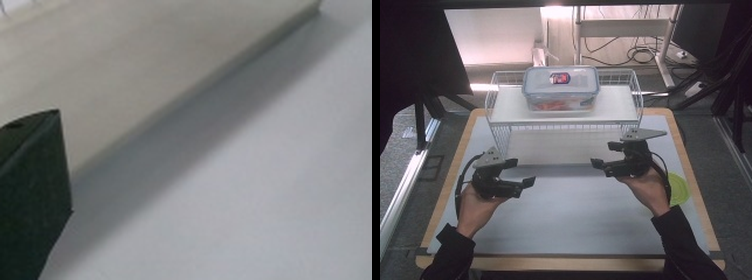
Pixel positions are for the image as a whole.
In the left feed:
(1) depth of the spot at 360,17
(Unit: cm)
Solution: 40.3 centimeters.
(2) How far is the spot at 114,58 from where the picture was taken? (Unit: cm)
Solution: Roughly 32.3 centimeters.
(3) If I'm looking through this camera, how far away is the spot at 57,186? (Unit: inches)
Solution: About 3.9 inches.
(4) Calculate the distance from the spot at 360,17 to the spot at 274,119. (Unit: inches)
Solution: It's about 6.3 inches.
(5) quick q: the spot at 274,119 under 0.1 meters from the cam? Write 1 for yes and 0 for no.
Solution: 0
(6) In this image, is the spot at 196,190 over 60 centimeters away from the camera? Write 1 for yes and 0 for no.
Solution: 0
